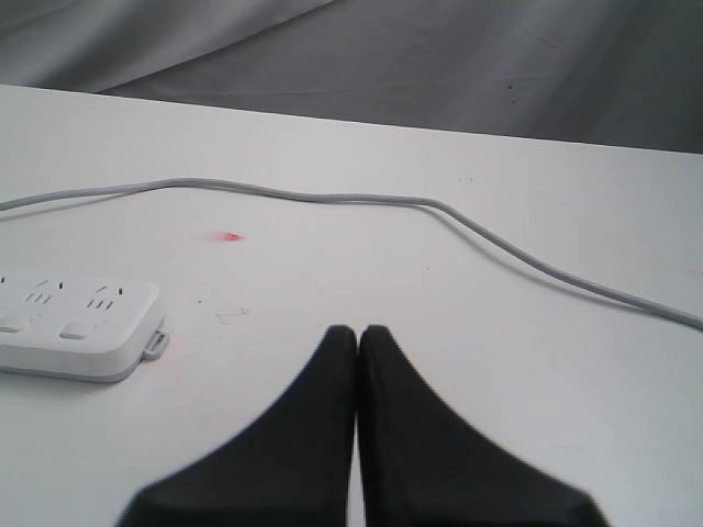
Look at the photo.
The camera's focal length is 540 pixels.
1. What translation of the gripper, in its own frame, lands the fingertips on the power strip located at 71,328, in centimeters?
Shift 17.0 centimeters left, 9.3 centimeters down and 19.7 centimeters forward.
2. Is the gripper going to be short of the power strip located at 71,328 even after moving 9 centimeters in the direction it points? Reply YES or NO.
YES
